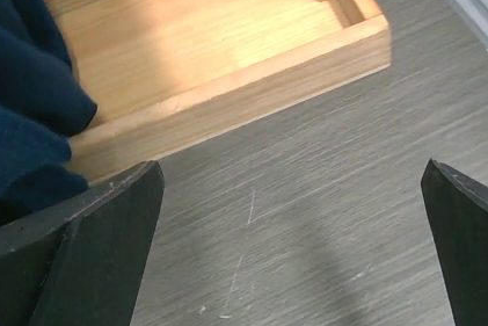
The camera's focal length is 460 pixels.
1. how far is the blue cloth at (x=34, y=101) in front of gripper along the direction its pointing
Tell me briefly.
0.118 m or so.
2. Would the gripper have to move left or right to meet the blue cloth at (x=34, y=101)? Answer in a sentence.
It's left for the blue cloth at (x=34, y=101).
